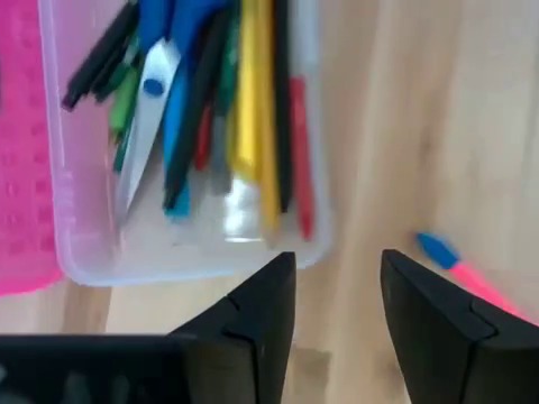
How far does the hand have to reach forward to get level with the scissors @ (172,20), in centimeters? Approx. 10.1 cm
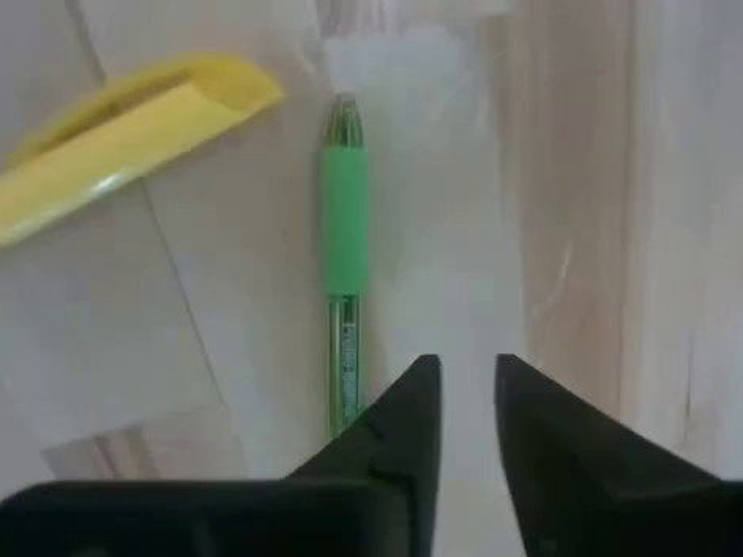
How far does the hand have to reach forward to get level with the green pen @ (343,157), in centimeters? Approx. 2.7 cm
